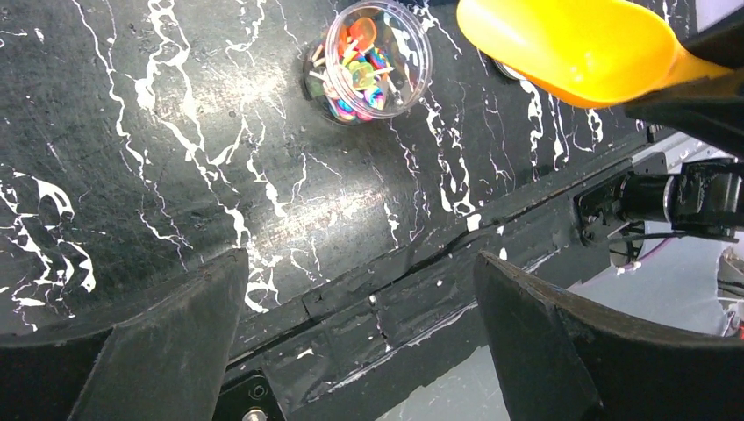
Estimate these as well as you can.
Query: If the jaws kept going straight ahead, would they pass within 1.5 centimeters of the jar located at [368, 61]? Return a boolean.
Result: false
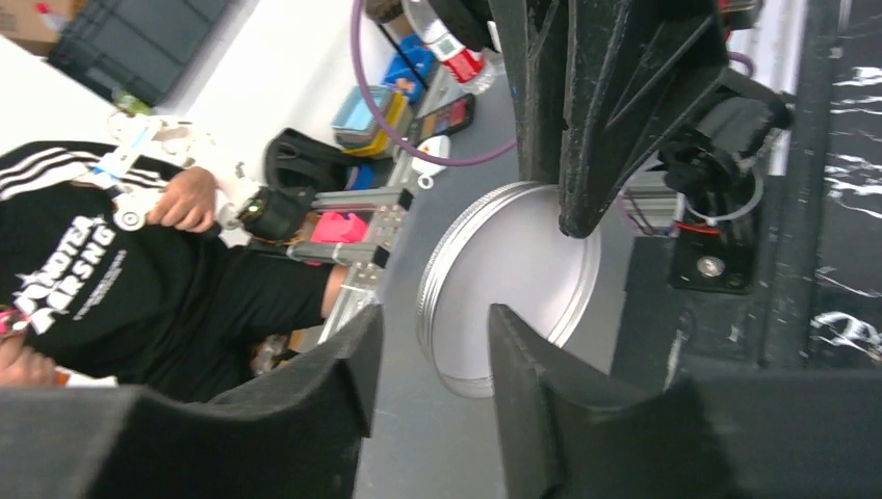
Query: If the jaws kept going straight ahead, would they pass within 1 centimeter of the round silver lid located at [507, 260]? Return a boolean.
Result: false
